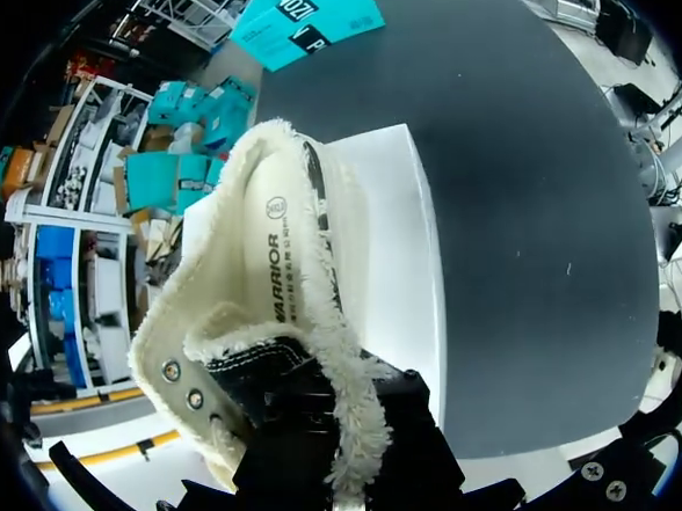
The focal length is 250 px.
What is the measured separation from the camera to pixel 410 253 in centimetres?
15.6

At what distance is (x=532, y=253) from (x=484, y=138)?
159 mm

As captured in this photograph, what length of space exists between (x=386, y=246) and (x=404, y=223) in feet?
0.064

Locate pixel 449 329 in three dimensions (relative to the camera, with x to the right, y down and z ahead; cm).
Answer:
(12.8, 8.7, 26.0)

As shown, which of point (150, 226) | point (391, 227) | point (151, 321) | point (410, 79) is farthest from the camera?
point (150, 226)

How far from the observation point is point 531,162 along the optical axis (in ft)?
0.740

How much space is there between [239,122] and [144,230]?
103.2cm

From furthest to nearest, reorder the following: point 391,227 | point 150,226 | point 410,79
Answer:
point 150,226
point 410,79
point 391,227

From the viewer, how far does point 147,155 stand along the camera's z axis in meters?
1.113

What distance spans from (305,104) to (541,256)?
446mm

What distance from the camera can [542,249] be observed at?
217mm

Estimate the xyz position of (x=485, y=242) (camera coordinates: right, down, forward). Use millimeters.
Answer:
(168, -16, 251)

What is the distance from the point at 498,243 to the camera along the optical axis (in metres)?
0.244

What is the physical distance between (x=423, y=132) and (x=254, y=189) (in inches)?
10.65

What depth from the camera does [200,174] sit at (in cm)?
116.0

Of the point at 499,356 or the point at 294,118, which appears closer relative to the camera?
the point at 499,356

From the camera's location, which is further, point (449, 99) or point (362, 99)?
point (362, 99)

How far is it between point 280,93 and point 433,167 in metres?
0.369

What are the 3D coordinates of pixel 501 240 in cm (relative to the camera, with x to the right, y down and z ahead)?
(18.7, -1.9, 24.2)

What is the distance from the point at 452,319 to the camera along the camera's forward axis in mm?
260

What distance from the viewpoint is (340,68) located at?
1.203 ft

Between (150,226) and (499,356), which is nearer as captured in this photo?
(499,356)

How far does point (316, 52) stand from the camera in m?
0.400
